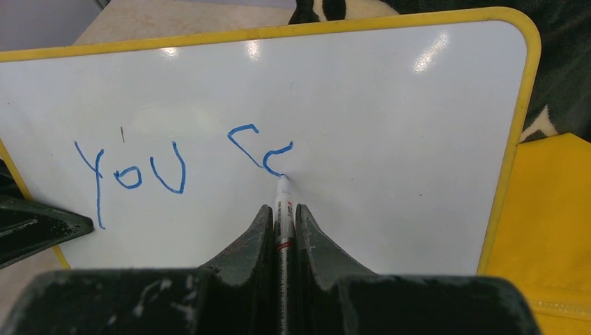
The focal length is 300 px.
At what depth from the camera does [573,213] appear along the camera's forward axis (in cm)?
27.5

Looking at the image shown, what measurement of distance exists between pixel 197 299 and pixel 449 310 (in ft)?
0.087

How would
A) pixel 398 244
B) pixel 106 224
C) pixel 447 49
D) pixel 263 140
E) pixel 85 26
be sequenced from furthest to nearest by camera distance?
1. pixel 85 26
2. pixel 106 224
3. pixel 398 244
4. pixel 263 140
5. pixel 447 49

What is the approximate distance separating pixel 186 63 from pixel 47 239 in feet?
0.593

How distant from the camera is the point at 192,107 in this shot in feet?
0.611

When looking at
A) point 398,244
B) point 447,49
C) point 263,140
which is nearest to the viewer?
point 447,49

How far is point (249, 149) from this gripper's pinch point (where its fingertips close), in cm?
6.3

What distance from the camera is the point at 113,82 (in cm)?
18.5

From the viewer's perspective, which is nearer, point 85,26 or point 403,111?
point 403,111

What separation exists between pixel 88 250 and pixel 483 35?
0.323 metres

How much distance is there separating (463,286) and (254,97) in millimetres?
162

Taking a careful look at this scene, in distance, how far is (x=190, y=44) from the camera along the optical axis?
17.0 cm

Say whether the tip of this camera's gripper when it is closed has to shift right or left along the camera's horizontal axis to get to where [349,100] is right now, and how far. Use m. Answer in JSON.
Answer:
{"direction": "right", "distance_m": 0.035}

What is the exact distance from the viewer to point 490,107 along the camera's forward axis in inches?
6.43

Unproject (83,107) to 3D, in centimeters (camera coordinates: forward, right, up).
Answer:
(19.6, -13.9, 4.1)

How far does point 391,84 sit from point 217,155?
11.6 cm

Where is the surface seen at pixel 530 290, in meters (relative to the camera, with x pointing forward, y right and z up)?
(0.258, 0.203, -0.105)

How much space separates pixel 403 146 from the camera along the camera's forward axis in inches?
7.08

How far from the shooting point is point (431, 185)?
0.620 feet

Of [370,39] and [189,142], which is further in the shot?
[189,142]

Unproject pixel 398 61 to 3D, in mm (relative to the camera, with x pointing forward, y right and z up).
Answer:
(160, 55, 58)

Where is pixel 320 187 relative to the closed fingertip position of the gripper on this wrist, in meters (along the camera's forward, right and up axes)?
(0.050, 0.020, 0.009)

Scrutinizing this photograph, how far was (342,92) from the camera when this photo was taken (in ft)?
0.561

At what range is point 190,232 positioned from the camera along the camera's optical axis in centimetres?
23.4

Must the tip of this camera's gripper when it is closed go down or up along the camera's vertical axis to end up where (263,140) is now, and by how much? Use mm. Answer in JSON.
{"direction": "up", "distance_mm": 39}

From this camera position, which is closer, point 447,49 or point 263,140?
point 447,49

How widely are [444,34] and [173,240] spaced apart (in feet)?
0.759
